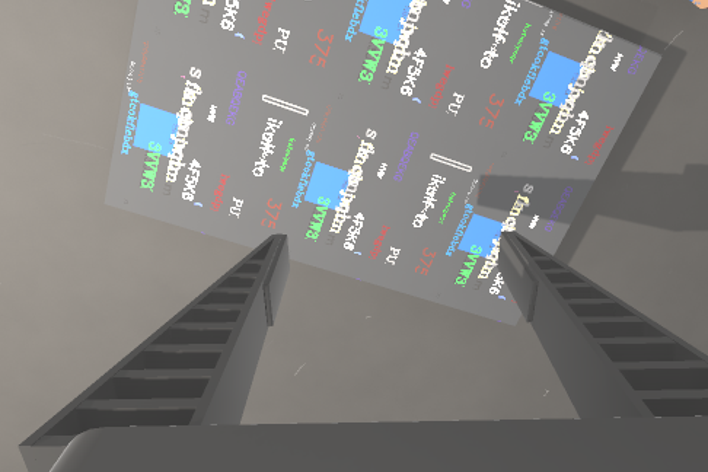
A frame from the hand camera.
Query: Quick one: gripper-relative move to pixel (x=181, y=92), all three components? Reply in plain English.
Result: To get to pixel (x=181, y=92): 10 cm left, 4 cm up and 9 cm forward.
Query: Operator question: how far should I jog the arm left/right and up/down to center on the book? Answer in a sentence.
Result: Move 1 cm left and 3 cm up to align with the book.
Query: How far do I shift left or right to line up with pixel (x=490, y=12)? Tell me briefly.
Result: Roughly 5 cm right.
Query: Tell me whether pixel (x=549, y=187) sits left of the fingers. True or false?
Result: False.
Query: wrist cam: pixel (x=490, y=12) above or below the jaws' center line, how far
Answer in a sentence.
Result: Jog 8 cm up.
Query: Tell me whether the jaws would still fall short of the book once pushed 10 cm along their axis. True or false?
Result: False.
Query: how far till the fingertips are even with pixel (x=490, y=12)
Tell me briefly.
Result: 9 cm more.
